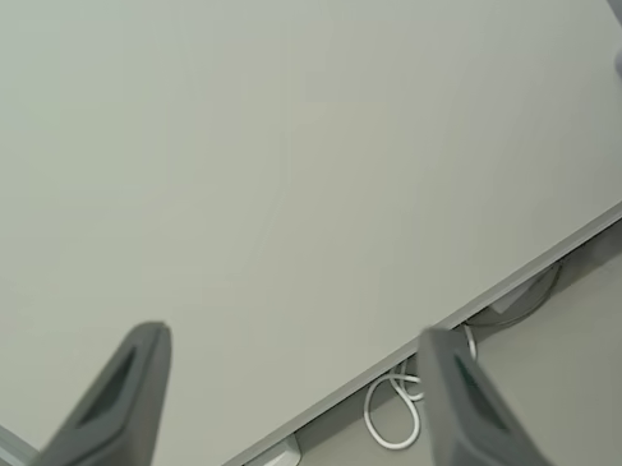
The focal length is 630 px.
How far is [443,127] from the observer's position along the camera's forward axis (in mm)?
723

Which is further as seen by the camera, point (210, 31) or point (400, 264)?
point (400, 264)

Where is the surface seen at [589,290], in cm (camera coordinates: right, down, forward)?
(35.9, 7.5, 80.8)

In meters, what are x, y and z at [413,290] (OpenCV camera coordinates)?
(0.132, 0.076, 0.815)

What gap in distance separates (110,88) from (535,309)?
60.4 centimetres

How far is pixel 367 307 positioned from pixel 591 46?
395mm

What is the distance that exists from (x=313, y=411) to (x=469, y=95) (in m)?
0.487

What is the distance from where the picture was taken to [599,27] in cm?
68.0

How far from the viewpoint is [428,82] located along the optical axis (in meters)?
0.701

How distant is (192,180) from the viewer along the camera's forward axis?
74.6 cm

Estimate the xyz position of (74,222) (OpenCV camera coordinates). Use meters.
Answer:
(-0.291, -0.011, 0.767)

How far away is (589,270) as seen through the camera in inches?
32.95

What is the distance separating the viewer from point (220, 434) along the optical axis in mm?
925

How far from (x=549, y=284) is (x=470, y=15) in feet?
1.242

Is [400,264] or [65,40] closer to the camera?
[65,40]

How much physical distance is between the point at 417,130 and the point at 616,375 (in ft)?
1.156

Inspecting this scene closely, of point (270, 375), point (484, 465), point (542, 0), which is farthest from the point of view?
point (270, 375)

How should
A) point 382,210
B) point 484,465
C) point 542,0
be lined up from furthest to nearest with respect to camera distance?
point 382,210, point 542,0, point 484,465

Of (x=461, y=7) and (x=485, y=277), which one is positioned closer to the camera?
(x=461, y=7)

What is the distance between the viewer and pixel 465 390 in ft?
0.291

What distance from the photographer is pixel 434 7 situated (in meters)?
0.669

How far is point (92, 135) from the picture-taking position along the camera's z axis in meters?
0.721

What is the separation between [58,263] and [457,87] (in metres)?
0.527
